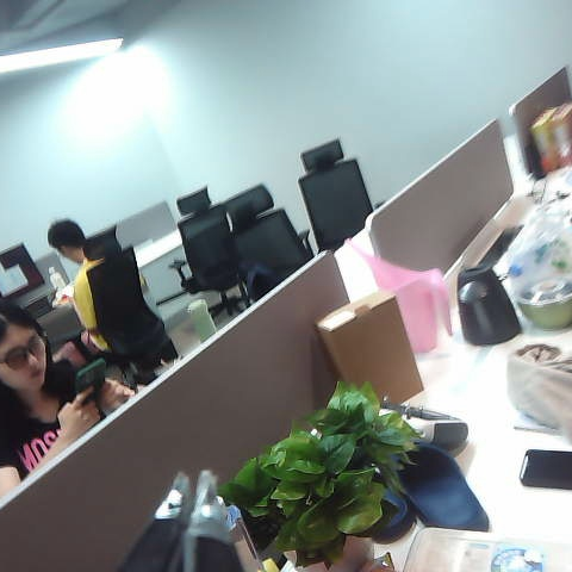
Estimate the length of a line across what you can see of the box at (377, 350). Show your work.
Physical span ≈ 17.7 cm
Edges: (334, 368), (407, 339)
Apparent span = sqrt((407 - 334)^2 + (368 - 339)^2) = 79 px
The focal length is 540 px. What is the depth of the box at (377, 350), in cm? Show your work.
Distance from the camera = focal length * physical span / apparent span = 540 * 17.7 / 79 = 121.0 cm
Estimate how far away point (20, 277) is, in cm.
444.4
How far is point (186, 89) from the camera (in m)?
5.028
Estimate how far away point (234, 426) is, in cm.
100.5
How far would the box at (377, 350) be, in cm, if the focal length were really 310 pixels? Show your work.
Distance from the camera = focal length * physical span / apparent span = 310 * 17.7 / 79 = 69.5 cm
